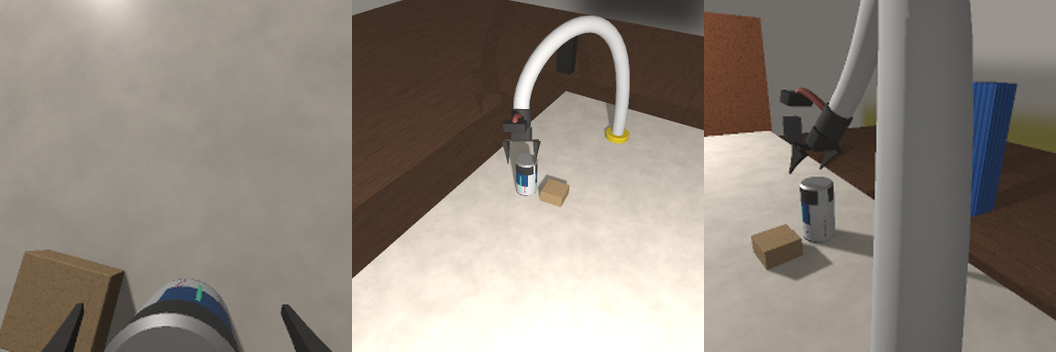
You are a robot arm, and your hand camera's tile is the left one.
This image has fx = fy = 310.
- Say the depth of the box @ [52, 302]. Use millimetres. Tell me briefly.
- The distance from the camera to the box @ [52, 302] is 218 millimetres.
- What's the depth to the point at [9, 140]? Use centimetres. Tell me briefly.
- The camera sees the point at [9, 140] at a depth of 28.8 centimetres.
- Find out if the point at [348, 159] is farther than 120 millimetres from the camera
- yes
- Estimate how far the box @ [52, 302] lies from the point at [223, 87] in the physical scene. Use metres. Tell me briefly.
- The actual distance between the point at [223, 87] and the box @ [52, 302] is close to 0.220 metres.
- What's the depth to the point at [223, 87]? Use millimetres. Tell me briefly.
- From the lens, the point at [223, 87] is about 277 millimetres away.
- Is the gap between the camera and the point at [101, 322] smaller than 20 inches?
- yes
